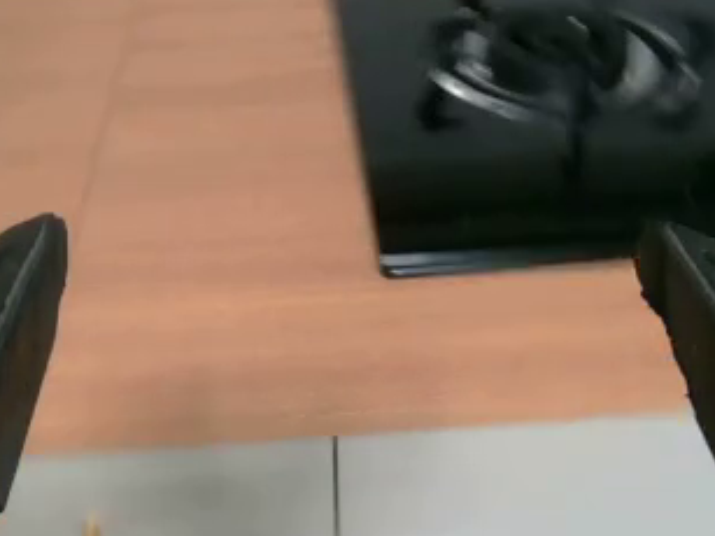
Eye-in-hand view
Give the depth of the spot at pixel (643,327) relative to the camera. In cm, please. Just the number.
38.4
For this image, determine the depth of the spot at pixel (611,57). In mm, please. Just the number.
540
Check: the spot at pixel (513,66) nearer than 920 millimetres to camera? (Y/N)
Y
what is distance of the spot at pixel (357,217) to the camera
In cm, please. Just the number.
42.8
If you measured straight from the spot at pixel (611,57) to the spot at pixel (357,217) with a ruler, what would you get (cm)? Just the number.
24.0
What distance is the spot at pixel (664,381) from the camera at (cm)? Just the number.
37.1
